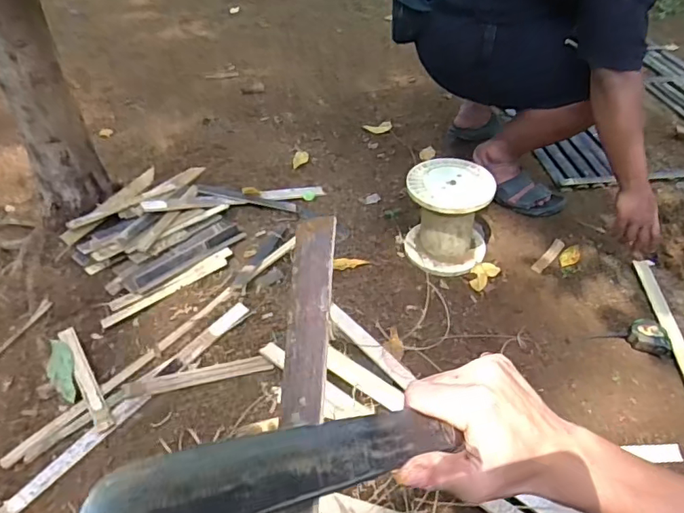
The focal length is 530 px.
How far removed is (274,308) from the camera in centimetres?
111.2

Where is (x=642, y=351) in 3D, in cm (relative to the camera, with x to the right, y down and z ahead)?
(61.9, 19.5, 102.6)

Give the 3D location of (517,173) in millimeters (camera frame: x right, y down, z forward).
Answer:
(477, -225, 1398)

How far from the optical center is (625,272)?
1.243m

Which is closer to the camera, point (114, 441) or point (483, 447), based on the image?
point (483, 447)

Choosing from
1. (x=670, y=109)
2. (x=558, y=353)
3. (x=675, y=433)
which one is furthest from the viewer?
(x=670, y=109)

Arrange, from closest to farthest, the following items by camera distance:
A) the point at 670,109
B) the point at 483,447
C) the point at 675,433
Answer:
the point at 483,447
the point at 675,433
the point at 670,109

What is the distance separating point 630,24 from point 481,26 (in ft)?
1.046

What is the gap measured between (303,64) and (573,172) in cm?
135.2

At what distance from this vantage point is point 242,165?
1557 mm

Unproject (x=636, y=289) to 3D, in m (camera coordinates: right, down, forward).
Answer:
(0.689, 0.077, 1.168)

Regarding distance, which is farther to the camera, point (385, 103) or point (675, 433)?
point (385, 103)

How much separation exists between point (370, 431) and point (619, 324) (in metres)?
0.975

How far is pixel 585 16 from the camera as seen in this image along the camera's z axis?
1065 millimetres

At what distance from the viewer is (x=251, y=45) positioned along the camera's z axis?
8.465 ft

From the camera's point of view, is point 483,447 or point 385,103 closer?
point 483,447

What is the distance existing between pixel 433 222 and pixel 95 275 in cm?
71.2

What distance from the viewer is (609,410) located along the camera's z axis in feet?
3.038

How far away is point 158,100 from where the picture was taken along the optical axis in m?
2.123

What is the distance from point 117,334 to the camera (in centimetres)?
108.2

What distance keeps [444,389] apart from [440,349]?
75.3cm

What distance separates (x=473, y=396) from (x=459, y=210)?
839 millimetres

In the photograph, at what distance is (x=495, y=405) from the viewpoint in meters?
0.332
